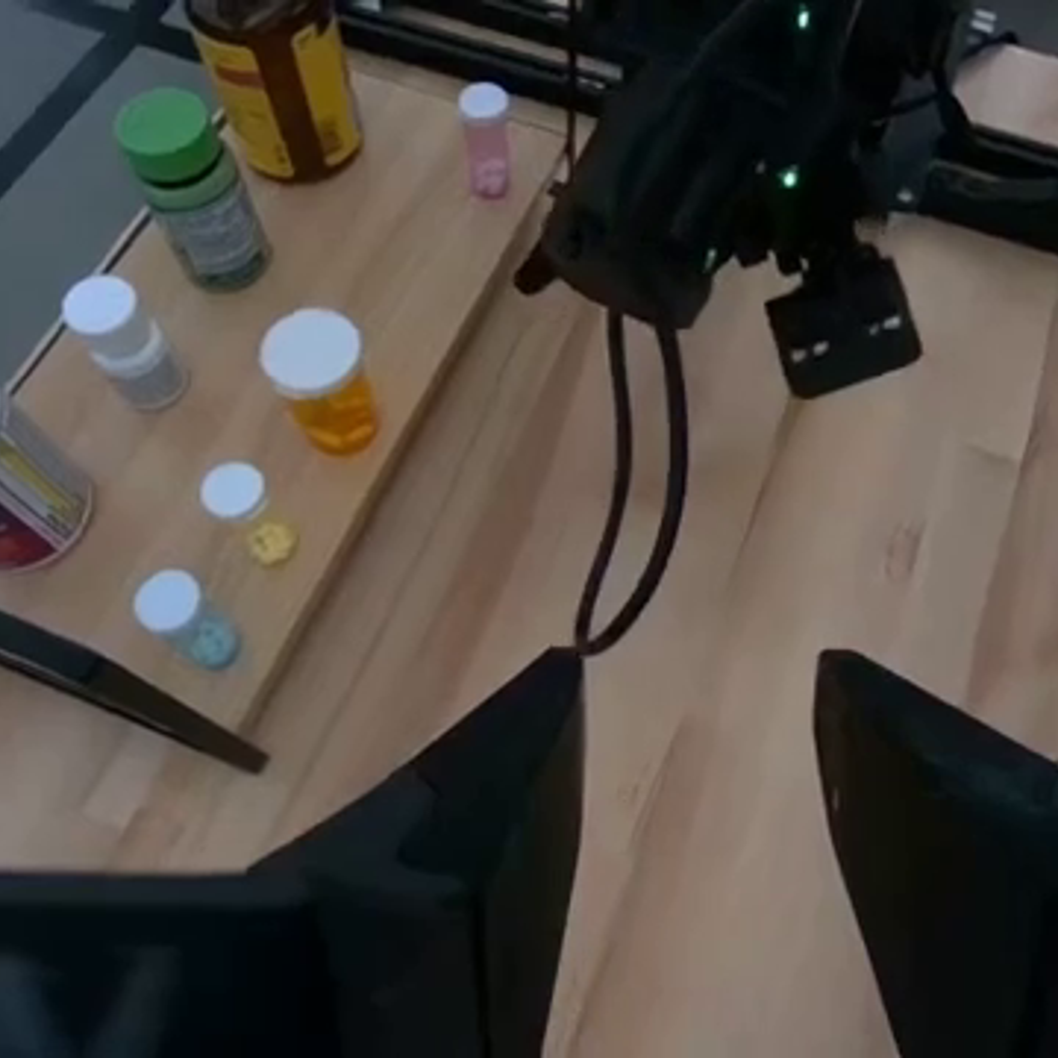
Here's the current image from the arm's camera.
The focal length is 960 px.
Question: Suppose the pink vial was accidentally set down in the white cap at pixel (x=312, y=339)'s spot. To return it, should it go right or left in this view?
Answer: Right.

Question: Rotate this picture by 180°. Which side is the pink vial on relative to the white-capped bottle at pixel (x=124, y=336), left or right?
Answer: Left.

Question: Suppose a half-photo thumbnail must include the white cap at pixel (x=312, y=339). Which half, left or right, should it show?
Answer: Left.

